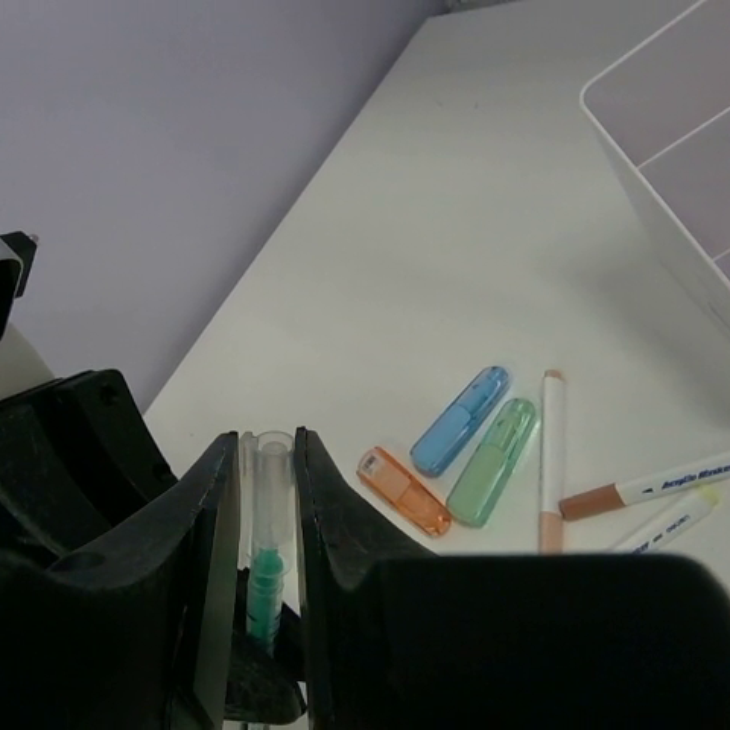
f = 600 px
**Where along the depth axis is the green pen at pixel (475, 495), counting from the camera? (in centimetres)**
36.3 cm

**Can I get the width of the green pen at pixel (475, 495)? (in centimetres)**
2.4 cm

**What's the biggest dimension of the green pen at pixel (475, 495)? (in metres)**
0.086 m

